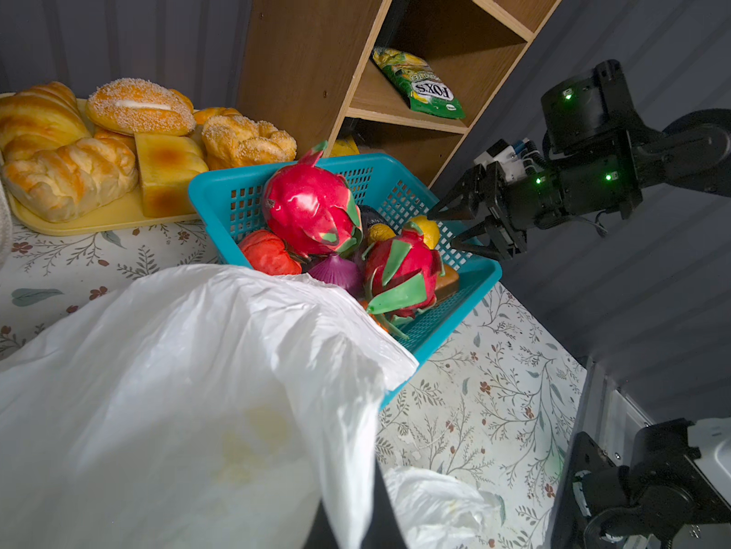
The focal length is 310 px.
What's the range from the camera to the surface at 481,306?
The camera is 572 mm from the surface at 481,306.

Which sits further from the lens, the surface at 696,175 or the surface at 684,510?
The surface at 684,510 is the more distant one.

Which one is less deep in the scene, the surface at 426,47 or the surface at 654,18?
I'd say the surface at 654,18.

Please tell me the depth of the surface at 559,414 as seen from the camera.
Estimated at 497 mm.

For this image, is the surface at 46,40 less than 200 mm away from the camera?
No.

